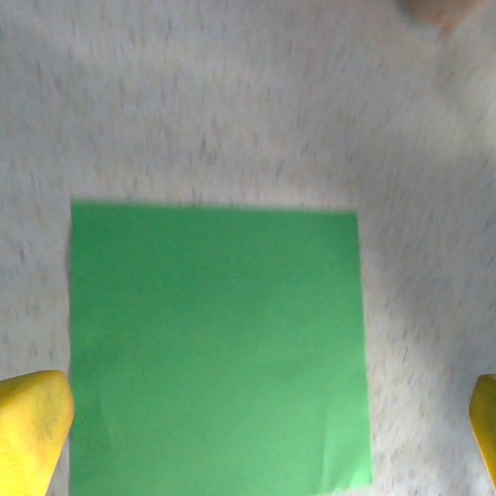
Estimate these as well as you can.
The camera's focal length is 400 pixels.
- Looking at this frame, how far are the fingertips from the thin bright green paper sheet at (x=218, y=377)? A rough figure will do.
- The Euclidean distance from the gripper fingertips to the thin bright green paper sheet at (x=218, y=377) is 7 inches.
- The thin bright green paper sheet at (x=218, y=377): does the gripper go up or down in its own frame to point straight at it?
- In the gripper frame, the vertical direction toward the thin bright green paper sheet at (x=218, y=377) is down.
